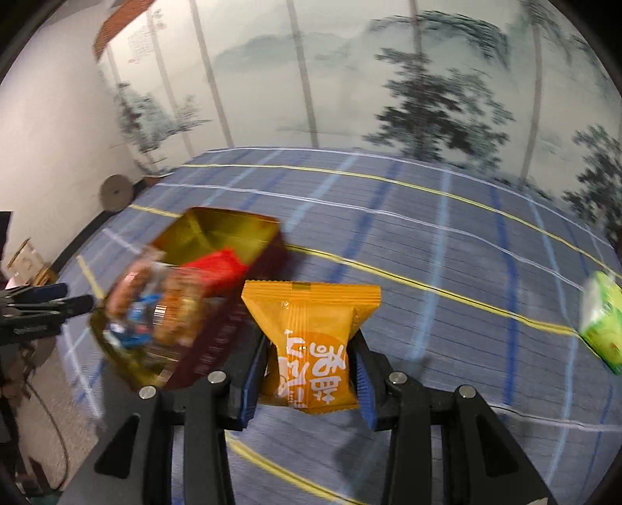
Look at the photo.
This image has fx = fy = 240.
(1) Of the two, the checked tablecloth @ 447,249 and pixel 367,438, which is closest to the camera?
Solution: pixel 367,438
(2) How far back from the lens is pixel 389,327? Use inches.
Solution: 8.3 inches
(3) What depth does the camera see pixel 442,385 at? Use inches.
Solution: 6.4 inches
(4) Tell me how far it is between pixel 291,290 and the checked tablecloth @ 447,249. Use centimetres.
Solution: 24.0 centimetres
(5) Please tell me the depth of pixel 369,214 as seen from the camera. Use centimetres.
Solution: 33.0 centimetres
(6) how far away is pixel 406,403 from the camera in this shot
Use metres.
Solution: 0.061 metres
